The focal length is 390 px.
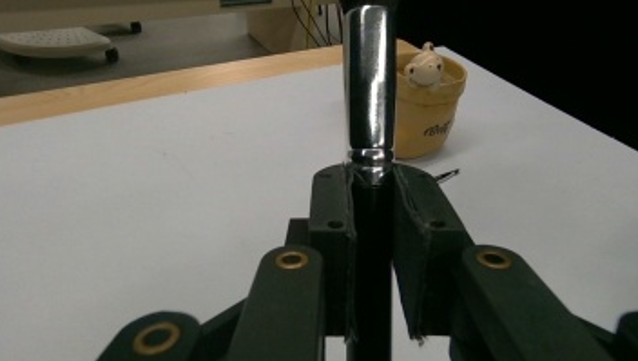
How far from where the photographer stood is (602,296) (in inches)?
10.57

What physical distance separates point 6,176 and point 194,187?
14.2 cm

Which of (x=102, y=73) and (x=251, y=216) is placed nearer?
(x=251, y=216)

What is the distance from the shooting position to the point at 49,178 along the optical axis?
0.31m

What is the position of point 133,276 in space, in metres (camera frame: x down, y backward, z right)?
(0.060, -0.252, -0.117)

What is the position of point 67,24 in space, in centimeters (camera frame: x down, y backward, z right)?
(-48.7, -123.5, -78.3)

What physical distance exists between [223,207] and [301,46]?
155.1 centimetres

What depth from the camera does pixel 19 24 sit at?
1170 mm

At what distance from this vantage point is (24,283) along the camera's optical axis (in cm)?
24.1

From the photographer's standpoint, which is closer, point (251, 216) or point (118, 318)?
point (118, 318)

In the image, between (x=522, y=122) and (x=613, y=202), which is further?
(x=522, y=122)

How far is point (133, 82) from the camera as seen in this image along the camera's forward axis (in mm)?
471

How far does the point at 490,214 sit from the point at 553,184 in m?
0.09

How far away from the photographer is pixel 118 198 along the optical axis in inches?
11.84

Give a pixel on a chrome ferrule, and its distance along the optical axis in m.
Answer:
(367,86), 0.087 m

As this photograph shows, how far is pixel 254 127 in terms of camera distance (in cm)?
38.9

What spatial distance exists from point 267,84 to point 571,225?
13.30 inches

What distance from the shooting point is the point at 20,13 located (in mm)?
1157
